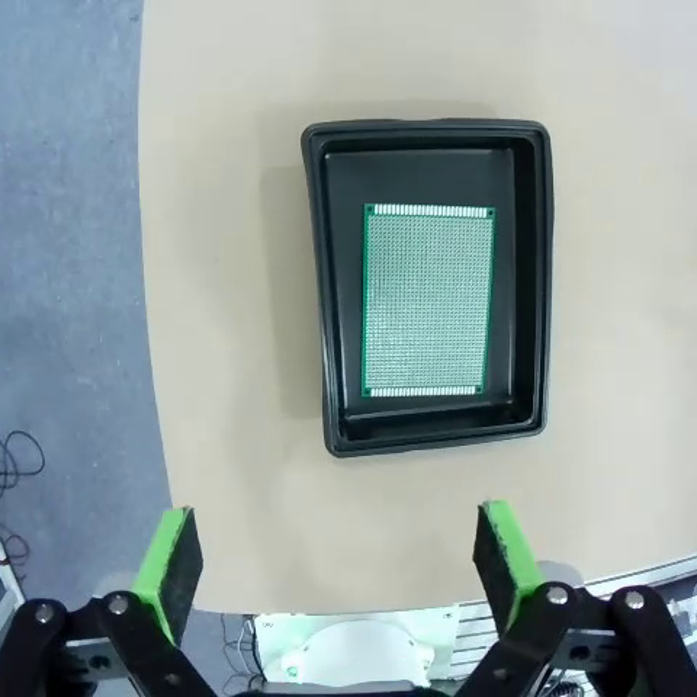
Query: What does the BCB measure across? (Unit: mm)
Result: A gripper closing on the BCB needs an opening of about 79 millimetres.
Query: How long is the BCB please? (Unit: mm)
Result: Tip to tip, the BCB measures about 119 millimetres.
Query: Estimate the camera's range to the BCB. (Unit: mm)
Result: The photo places the BCB at a depth of 313 millimetres.
